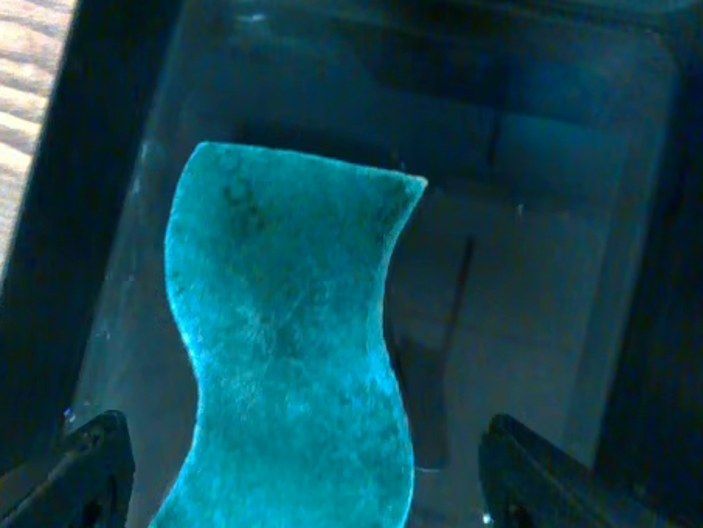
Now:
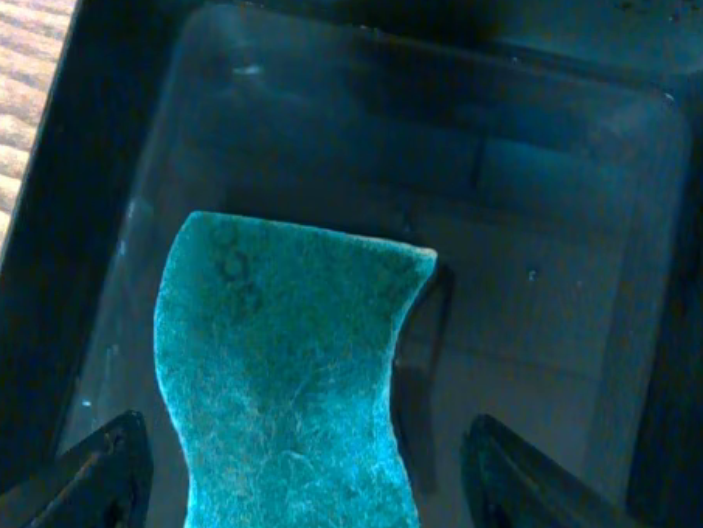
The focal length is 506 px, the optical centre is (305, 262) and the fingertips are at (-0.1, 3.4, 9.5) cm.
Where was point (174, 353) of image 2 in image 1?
[184, 273]
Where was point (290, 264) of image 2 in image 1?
[290, 188]
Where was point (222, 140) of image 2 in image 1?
[230, 85]
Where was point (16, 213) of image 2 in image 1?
[37, 151]
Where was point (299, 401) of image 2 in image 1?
[297, 313]
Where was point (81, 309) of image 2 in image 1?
[99, 241]
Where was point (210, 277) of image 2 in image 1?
[216, 201]
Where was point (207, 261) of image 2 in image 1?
[213, 187]
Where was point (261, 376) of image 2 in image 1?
[263, 290]
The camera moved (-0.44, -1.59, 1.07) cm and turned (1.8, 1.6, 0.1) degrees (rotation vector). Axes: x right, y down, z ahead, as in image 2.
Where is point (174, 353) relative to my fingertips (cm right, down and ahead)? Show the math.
Same point in image 1: (184, 273)
Lens distortion: small
With the camera's turn undone = (184, 273) rotated by (-1.8, -1.6, -0.1) degrees = (169, 289)
Parallax in y = 289 − 353 = -64 px
Pixels from centre = 289 − 262 = 27 px
Depth = (focal length × move down − pixels from centre × move ahead) / parallax = (506 × (-1.59) − 27 × 1.07) / (-64) = (-804.54 − 28.89) / (-64) = -833.43 / (-64) = 13.0 cm
Right of the camera = (x − centre x) × depth / focal length = (174 − 305) × 13.0 / 506 = -3.4 cm
Down from the camera = (y − centre y) × depth / focal length = (353 − 262) × 13.0 / 506 = 2.3 cm
Offset = (right, down, depth) − fingertips = (-3.4, 2.3, 13.0) − (-0.1, 3.4, 9.5) = (-3.3, -1.1, 3.5) cm
Between the fingers? no
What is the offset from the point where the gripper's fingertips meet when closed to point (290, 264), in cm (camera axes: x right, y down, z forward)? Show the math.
Same point in image 1: (290, 188)
Lens distortion: small
With the camera's turn undone = (290, 188) rotated by (-1.8, -1.6, -0.1) degrees = (276, 204)
Parallax in y = 204 − 264 = -60 px
Pixels from centre = 204 − 262 = -58 px
Depth = (focal length × move down − pixels from centre × move ahead) / parallax = (506 × (-1.59) − (-58) × 1.07) / (-60) = (-804.54 − (-62.06)) / (-60) = -742.48 / (-60) = 12.4 cm
Right of the camera = (x − centre x) × depth / focal length = (290 − 305) × 12.4 / 506 = -0.4 cm
Down from the camera = (y − centre y) × depth / focal length = (264 − 262) × 12.4 / 506 = 0.0 cm
Offset = (right, down, depth) − fingertips = (-0.4, 0.0, 12.4) − (-0.1, 3.4, 9.5) = (-0.3, -3.4, 2.9) cm
Between the fingers? no
